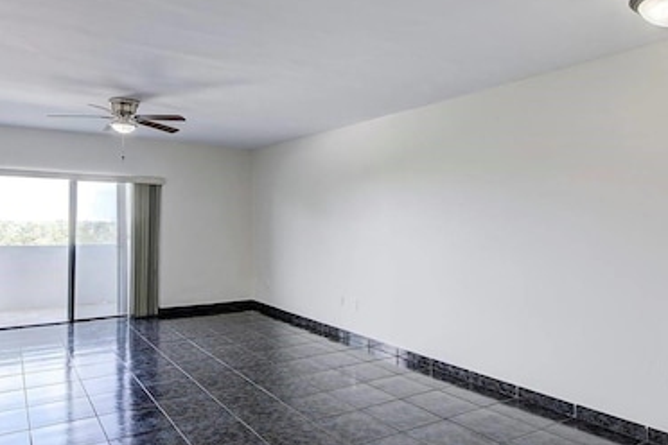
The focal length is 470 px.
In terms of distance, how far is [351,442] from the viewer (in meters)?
3.00

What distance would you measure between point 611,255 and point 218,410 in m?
2.90

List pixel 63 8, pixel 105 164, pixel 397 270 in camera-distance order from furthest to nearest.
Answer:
pixel 105 164 → pixel 397 270 → pixel 63 8

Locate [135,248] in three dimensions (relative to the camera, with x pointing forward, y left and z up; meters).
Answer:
(6.07, 2.74, -0.36)

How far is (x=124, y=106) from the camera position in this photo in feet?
12.8

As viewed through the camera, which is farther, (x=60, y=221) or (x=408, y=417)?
(x=60, y=221)

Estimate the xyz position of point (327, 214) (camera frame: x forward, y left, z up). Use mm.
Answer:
(5753, 120, 103)

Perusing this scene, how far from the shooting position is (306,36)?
9.34ft

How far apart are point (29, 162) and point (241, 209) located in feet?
9.74

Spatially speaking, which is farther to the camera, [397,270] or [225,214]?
[225,214]

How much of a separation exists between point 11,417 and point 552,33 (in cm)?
431

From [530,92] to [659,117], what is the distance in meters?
0.88

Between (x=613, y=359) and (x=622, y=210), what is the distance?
989 mm

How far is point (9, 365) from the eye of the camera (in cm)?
401

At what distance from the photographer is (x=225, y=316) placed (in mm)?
6487

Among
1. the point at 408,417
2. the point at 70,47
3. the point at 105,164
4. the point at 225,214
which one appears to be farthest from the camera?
the point at 225,214

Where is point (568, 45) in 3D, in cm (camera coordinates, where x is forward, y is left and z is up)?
(318, -145, 113)

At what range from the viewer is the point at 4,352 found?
4347 millimetres

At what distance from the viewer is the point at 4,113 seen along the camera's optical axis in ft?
14.6

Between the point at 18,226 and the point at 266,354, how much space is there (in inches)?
141

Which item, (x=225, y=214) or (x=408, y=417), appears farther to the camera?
(x=225, y=214)

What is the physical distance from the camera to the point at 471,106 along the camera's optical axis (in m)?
4.23

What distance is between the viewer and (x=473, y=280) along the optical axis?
4209 millimetres
